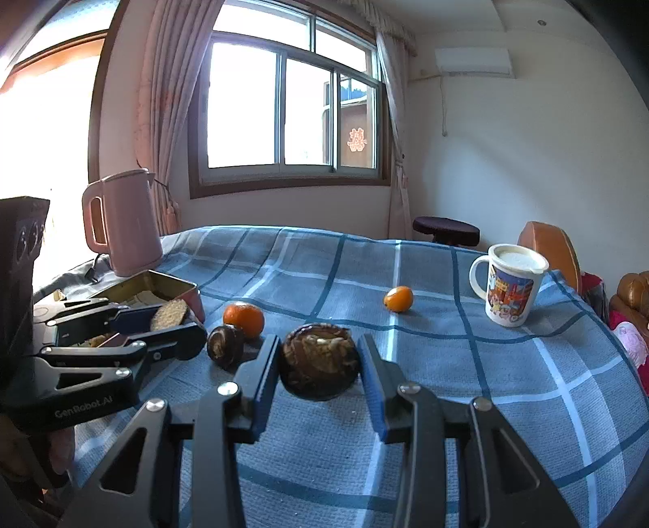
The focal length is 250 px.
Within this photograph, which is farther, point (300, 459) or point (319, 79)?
point (319, 79)

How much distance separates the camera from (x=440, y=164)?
210.1 centimetres

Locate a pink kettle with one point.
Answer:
[121,223]

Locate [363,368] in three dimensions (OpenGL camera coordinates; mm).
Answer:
(20, -39, -99)

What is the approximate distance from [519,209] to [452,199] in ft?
2.376

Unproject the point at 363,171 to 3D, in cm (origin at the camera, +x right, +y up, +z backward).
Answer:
(41.9, 97.1, -208.6)

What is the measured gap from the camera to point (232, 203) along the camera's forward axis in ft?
4.287

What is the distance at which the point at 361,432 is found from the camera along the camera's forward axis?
0.523ft

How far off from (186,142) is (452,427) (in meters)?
1.391

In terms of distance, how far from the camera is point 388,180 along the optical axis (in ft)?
7.419

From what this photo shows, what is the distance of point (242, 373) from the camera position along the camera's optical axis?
8.8cm

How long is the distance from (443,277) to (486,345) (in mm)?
153

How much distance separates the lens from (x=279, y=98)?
1.314 metres

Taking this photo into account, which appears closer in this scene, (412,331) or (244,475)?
(244,475)

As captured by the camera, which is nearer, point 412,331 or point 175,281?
point 412,331

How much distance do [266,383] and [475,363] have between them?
23.8cm

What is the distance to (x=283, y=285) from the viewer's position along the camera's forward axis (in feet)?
1.257

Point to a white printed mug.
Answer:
(511, 290)

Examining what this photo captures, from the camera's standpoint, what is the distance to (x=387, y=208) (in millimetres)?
2389
